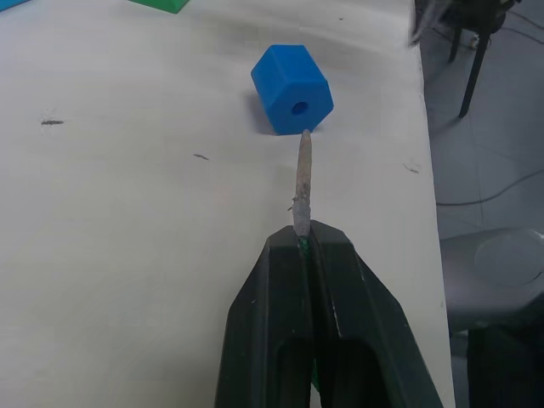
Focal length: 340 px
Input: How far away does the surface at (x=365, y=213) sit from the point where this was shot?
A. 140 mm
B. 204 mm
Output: A
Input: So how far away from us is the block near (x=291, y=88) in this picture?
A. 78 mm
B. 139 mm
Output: B
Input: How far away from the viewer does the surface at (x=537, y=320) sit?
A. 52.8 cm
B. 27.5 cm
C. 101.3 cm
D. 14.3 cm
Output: B
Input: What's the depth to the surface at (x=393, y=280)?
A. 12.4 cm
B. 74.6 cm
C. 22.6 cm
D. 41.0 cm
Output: A
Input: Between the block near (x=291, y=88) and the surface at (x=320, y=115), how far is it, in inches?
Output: 0.9 in.
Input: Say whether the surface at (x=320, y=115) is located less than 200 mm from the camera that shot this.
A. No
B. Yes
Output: B
